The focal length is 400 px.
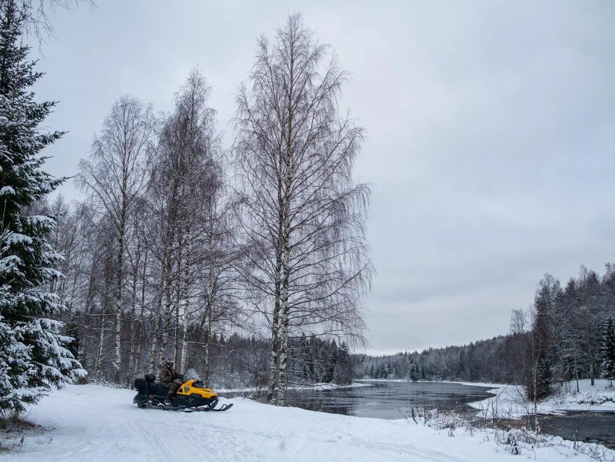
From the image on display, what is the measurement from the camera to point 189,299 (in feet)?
52.0

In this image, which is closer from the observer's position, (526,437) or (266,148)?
(526,437)

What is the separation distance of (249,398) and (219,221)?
651 cm

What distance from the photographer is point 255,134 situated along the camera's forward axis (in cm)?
1287

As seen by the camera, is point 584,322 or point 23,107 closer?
point 23,107

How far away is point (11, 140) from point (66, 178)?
1.00m

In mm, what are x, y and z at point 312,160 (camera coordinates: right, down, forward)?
(145, -2266, 12754)

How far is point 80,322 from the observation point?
22.9 meters

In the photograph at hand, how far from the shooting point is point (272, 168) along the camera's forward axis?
12757mm

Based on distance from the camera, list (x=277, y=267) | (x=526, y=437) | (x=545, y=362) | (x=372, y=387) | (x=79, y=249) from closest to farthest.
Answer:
(x=526, y=437) < (x=277, y=267) < (x=79, y=249) < (x=545, y=362) < (x=372, y=387)

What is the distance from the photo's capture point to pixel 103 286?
19.4 meters

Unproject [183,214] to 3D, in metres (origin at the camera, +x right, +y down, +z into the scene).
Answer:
(-4.91, -0.65, 15.47)

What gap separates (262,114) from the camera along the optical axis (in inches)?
514

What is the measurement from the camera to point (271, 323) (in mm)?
12073

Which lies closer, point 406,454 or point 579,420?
point 406,454

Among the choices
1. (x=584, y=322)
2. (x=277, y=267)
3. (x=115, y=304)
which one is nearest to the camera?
(x=277, y=267)

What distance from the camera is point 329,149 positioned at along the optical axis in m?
12.7

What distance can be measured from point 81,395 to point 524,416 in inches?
587

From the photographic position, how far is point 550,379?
36.9m

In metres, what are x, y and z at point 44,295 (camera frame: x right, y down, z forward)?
(-4.32, 1.05, 6.36)

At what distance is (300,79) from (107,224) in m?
11.5

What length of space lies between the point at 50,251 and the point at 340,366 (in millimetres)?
8749

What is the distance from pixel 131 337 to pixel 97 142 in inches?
399
